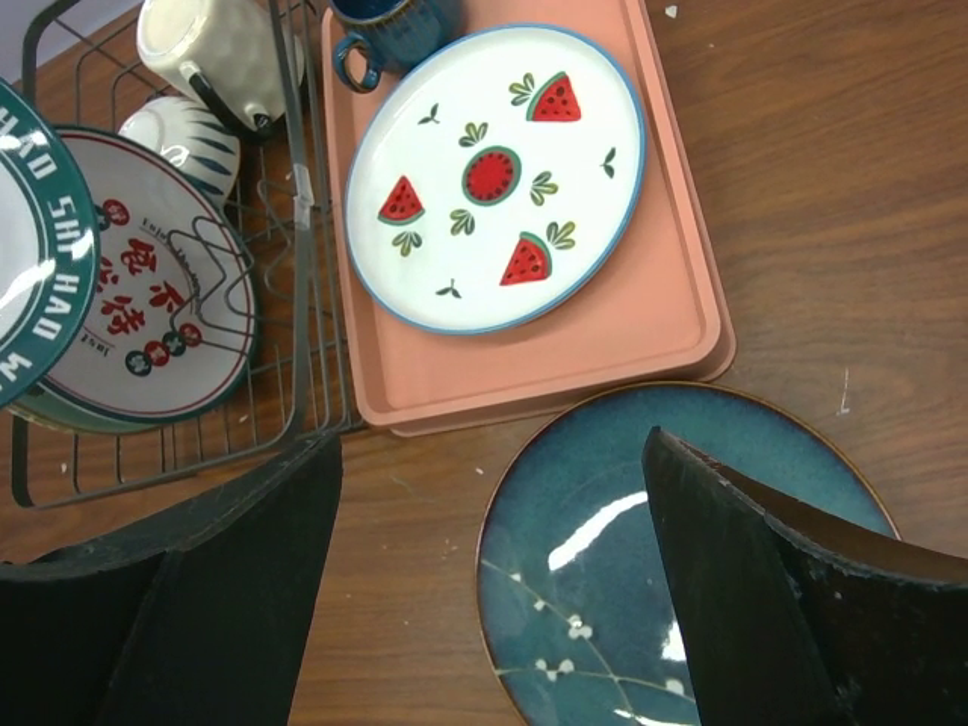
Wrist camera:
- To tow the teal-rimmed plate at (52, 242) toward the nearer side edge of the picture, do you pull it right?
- No
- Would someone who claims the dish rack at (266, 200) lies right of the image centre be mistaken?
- Yes
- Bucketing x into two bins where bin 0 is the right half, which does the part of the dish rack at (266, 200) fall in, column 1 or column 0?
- Column 1
